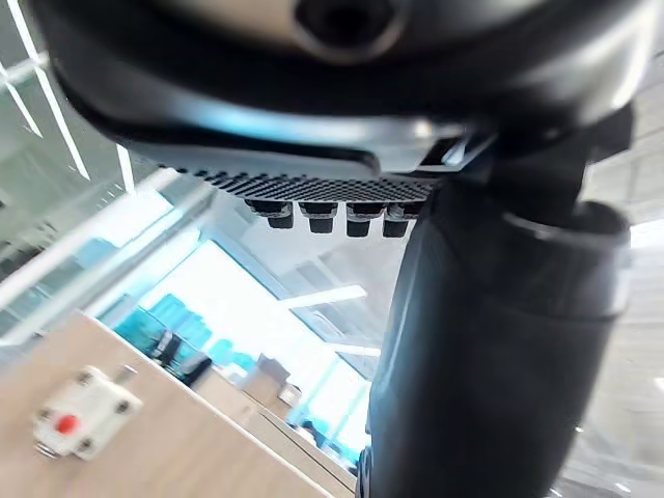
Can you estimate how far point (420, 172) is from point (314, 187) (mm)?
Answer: 28
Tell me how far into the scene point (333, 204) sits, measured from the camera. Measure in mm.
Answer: 129
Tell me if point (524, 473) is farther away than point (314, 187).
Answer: No.
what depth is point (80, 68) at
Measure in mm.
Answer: 39
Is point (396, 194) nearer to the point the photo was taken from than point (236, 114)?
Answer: No.
